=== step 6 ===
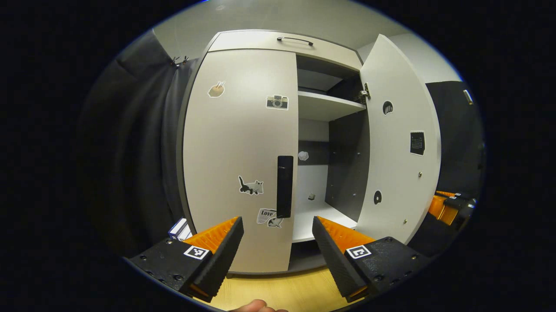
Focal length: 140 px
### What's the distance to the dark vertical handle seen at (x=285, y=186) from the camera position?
248 mm.

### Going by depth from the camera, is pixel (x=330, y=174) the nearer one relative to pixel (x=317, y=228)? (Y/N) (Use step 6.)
N.

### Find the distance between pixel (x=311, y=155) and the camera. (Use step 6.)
594 mm.

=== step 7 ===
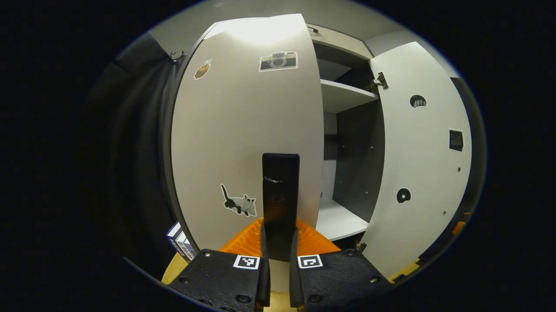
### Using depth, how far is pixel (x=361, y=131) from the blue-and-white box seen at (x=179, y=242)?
759 mm.

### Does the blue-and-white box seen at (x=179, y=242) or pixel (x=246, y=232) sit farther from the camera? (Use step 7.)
The blue-and-white box seen at (x=179, y=242).

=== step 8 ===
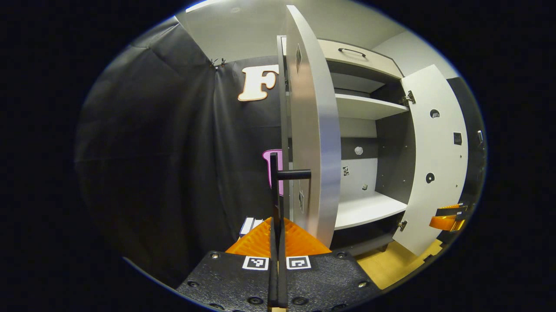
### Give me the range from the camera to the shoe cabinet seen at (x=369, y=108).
403 mm.

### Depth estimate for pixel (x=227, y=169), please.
736 mm.

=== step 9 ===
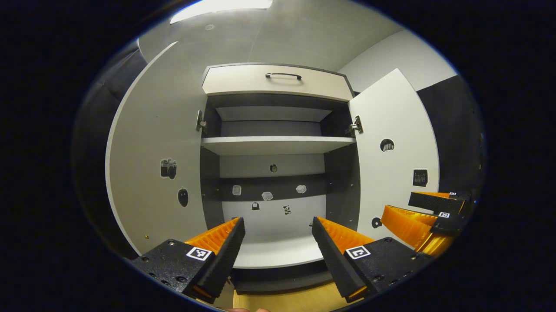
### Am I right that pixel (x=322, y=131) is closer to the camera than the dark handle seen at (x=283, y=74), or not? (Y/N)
N.

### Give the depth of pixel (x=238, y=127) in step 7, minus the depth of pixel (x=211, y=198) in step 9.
-260 mm.

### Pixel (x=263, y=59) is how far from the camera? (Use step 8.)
679 mm.

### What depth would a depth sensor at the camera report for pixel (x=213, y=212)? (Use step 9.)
393 mm.

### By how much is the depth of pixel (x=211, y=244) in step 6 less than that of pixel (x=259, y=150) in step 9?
398 mm.

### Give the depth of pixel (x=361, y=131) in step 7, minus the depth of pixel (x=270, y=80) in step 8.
-298 mm.

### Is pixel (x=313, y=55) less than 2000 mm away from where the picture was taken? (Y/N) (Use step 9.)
Y.

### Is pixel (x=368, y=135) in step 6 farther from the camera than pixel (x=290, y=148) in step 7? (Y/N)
Y.

